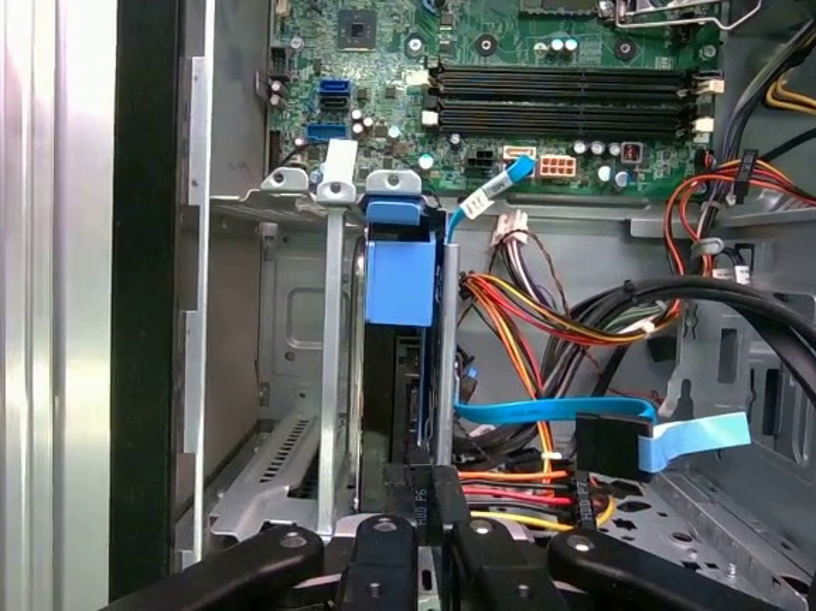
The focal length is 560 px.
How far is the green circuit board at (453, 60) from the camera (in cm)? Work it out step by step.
Actual span ≈ 23.5 cm
Opposite edges: (288, 56), (715, 68)
Apparent span = √((715 − 288)² + (68 − 56)²) = 427 px
Distance from the camera = focal length × actual span / apparent span = 560 × 23.5 / 427 = 30.8 cm
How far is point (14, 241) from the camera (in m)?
0.354
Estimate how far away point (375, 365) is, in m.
0.184
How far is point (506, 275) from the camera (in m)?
0.316
